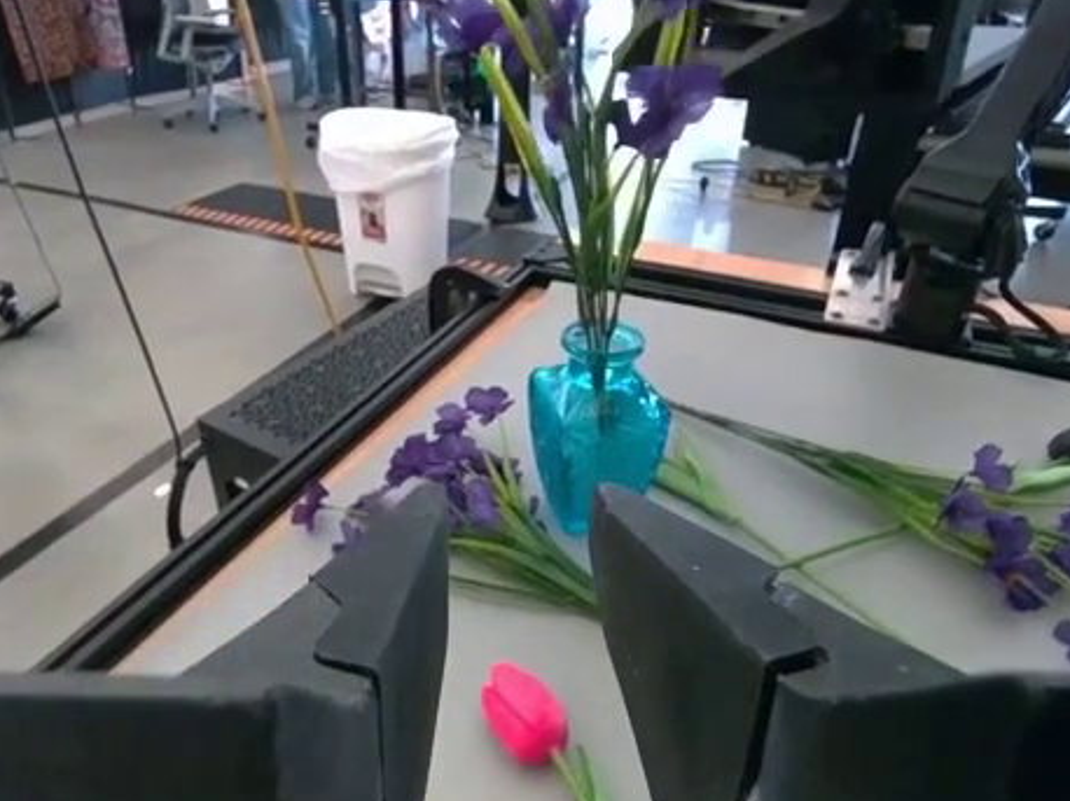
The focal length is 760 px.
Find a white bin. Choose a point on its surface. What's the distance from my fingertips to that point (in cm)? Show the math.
Where the fingertips would meet: at (520, 532), depth ≈ 11.0 cm
White bin: at (386, 187), depth ≈ 244.8 cm
Forward = object depth - fingertip depth = 244.8 - 11.0 = 233.8 cm
Right of the fingertips ≈ -21.5 cm
Down from the fingertips ≈ -70.4 cm
Straight-line distance = √(forward² + right² + down²) = √(233.8² + (-21.5)² + (-70.4)²) = 245.1 cm
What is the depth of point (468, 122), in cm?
461.2
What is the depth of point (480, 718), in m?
0.363
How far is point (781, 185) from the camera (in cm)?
371.1
